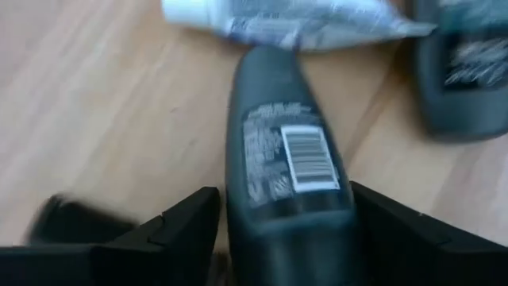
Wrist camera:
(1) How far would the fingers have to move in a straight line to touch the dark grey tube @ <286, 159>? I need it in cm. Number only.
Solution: 4.2
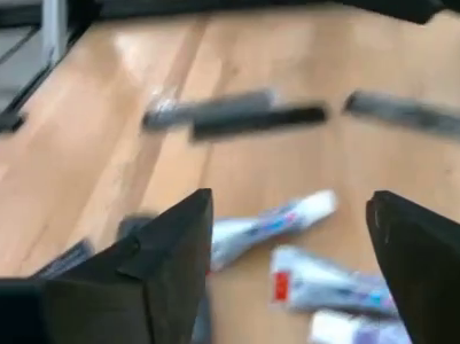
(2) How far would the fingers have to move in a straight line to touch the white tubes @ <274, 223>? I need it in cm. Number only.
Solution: 12.6
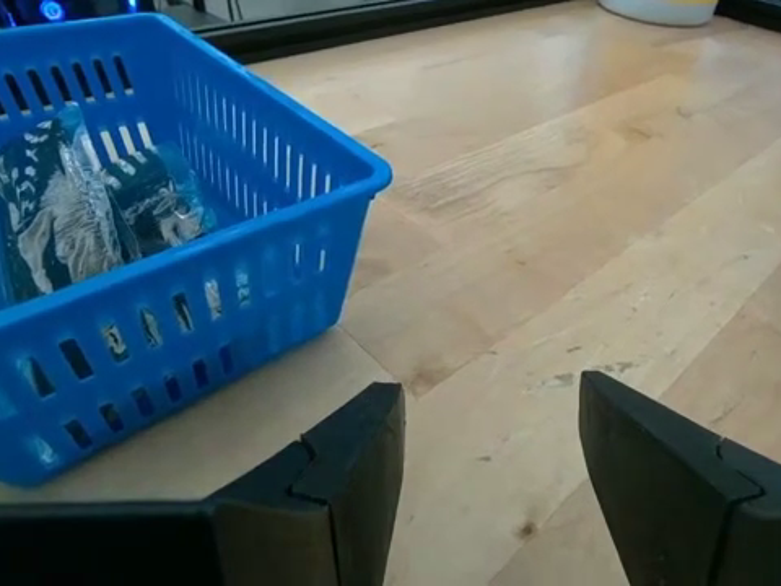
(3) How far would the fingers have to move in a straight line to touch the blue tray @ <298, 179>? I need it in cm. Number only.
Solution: 9.5
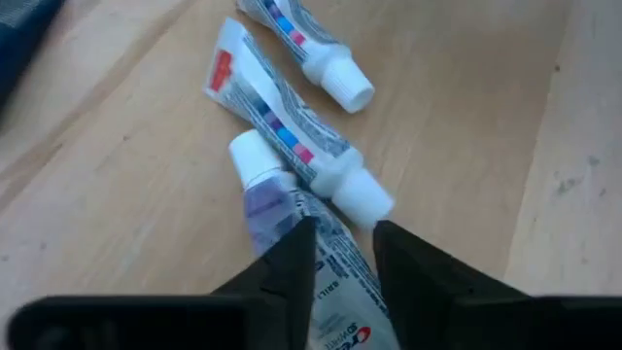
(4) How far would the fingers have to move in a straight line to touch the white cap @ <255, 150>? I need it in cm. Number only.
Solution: 4.0
